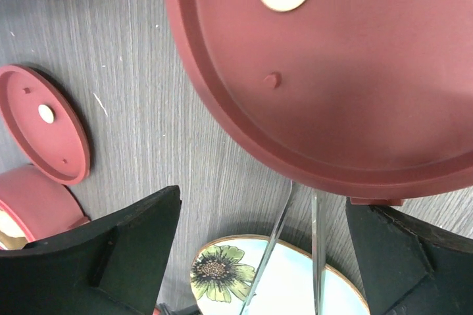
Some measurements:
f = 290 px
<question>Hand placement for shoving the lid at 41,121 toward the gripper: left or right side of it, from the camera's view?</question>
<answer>left</answer>
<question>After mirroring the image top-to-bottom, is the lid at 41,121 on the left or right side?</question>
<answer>left</answer>
